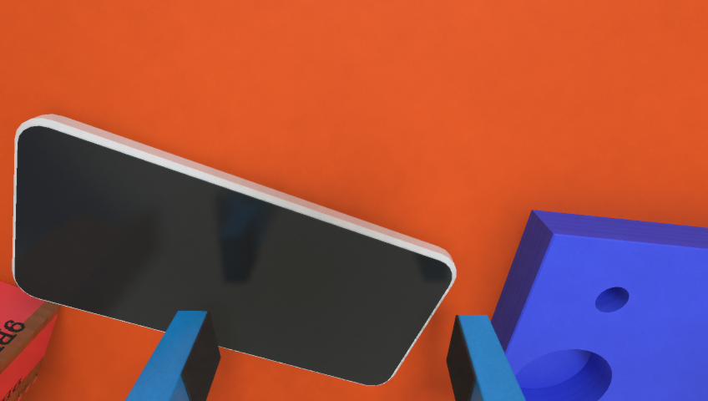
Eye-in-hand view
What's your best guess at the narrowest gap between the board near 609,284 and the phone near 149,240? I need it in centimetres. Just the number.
2.3
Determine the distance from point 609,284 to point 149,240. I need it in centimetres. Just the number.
16.3
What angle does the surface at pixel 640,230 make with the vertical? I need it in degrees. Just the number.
0
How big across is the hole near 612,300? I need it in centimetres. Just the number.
1.2
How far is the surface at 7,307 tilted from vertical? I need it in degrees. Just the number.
0
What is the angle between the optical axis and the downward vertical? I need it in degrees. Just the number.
26
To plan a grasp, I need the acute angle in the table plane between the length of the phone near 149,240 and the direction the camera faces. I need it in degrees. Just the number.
66
